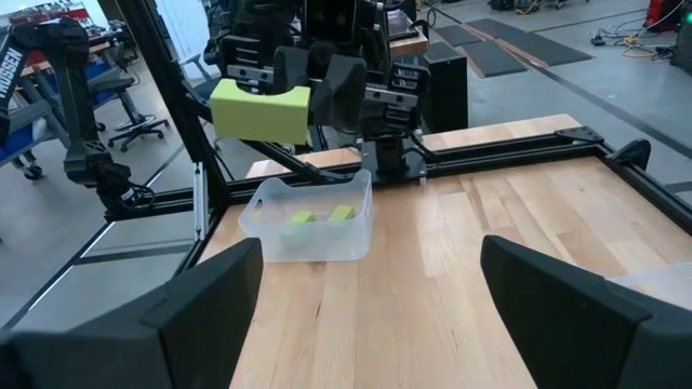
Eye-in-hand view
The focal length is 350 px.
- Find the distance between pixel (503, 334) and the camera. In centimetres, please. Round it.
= 38
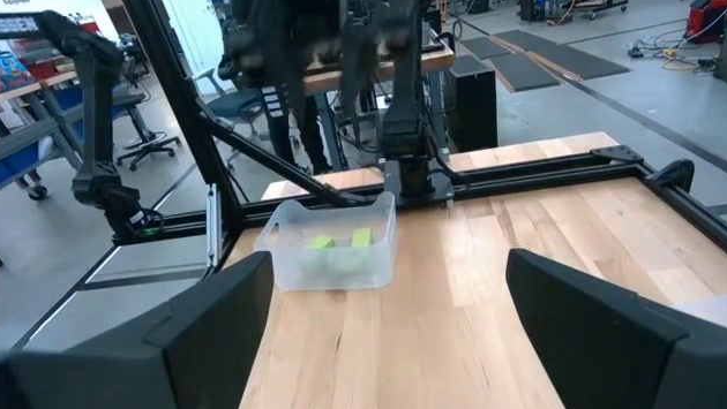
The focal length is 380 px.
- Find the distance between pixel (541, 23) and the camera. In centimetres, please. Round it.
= 538
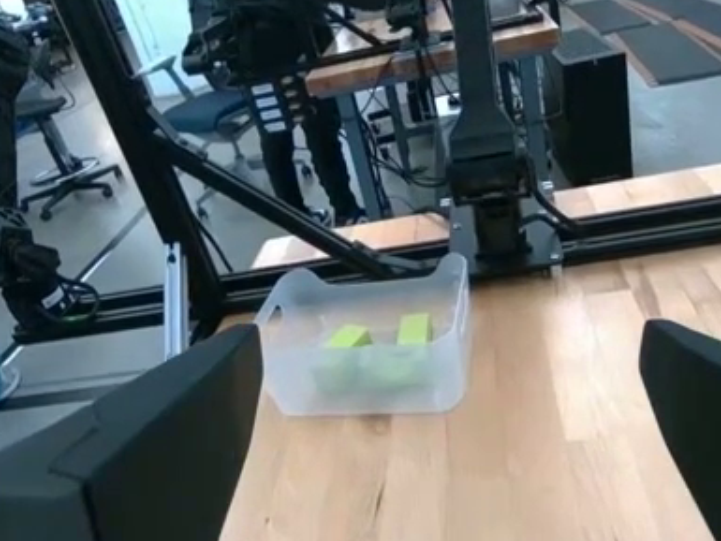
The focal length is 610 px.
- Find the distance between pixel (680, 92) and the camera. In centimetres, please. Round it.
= 315
